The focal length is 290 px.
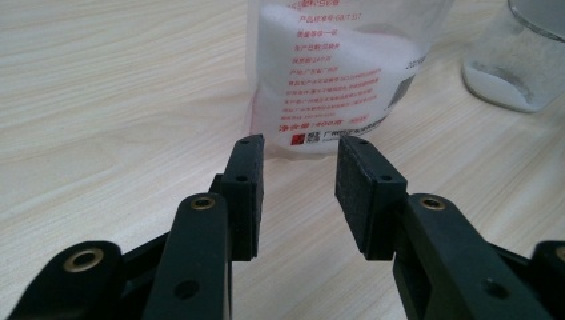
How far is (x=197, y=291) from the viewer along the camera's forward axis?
51 mm

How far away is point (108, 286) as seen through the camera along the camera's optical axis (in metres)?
0.05

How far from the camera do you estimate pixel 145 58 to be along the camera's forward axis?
235 millimetres

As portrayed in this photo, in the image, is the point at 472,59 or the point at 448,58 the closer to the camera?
the point at 472,59

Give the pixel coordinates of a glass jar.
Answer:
(516, 60)

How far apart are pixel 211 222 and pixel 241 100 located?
0.16 metres

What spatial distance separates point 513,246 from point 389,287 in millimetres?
90

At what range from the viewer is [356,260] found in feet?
0.51

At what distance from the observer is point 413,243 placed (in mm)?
70

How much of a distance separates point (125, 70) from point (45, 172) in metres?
0.10

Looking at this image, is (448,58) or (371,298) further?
(448,58)

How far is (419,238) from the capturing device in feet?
0.22

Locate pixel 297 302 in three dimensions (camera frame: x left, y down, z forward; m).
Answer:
(-0.008, 0.069, 0.139)

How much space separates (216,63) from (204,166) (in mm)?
107

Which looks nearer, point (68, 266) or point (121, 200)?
point (68, 266)

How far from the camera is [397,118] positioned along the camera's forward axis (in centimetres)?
23.3

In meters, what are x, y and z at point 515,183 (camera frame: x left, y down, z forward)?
(-0.169, 0.017, 0.207)

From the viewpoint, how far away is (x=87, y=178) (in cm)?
16.4
